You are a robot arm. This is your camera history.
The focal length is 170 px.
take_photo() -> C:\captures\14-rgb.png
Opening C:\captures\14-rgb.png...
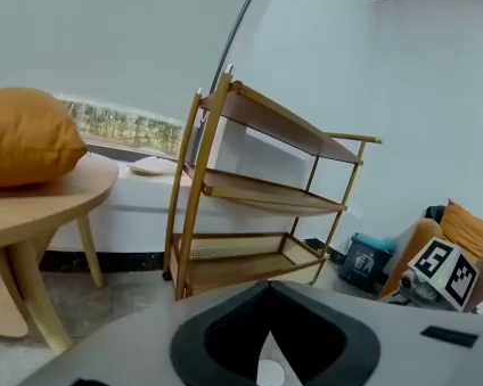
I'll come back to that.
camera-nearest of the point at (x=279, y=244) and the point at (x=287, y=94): The point at (x=287, y=94)
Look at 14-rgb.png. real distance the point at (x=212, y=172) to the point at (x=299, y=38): 80 cm
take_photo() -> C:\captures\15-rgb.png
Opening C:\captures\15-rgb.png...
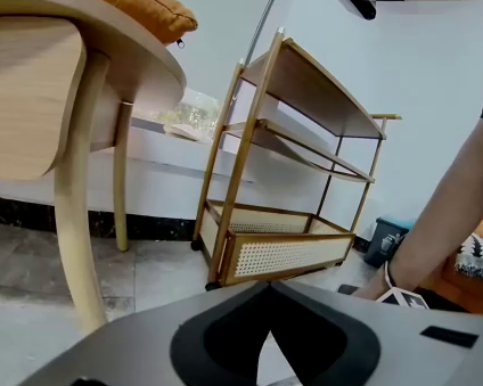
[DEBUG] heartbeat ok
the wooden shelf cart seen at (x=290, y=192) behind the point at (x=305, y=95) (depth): 31 cm
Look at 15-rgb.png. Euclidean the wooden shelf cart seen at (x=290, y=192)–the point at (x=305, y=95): 46 cm
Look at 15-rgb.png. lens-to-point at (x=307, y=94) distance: 52 cm
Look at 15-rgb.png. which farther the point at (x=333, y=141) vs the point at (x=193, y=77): The point at (x=333, y=141)
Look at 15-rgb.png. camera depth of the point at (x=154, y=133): 52 cm
